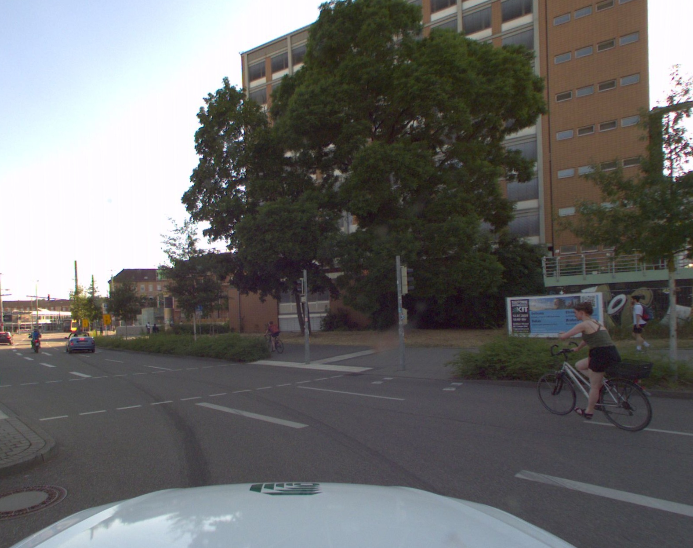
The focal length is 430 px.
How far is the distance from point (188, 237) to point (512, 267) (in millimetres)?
19167

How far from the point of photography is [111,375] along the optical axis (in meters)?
12.9

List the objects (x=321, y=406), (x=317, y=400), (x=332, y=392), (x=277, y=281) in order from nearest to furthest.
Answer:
1. (x=321, y=406)
2. (x=317, y=400)
3. (x=332, y=392)
4. (x=277, y=281)

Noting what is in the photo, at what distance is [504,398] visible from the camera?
28.4 feet

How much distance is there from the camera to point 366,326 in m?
37.3

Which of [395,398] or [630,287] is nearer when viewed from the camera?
[395,398]

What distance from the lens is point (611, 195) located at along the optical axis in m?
10.5

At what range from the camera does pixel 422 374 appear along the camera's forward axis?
12.3 meters

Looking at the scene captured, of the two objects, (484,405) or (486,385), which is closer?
(484,405)

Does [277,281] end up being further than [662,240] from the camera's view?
Yes

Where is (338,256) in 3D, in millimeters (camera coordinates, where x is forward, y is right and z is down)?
(22116, -563, -855)

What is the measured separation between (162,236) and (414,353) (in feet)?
45.1

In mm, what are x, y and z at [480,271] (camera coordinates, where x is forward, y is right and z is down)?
(22441, 6343, -49)

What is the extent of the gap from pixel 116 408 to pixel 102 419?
3.02 ft

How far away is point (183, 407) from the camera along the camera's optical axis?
7.69m

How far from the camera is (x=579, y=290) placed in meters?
19.7

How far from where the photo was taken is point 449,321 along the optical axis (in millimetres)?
32935

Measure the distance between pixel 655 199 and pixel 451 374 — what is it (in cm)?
570

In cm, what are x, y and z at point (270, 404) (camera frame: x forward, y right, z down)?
(796, -150, 250)

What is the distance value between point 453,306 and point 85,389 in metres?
24.7

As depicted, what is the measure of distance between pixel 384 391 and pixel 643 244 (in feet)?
19.4

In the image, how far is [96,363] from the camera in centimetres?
1782

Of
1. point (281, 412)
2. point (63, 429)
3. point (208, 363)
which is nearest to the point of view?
point (63, 429)
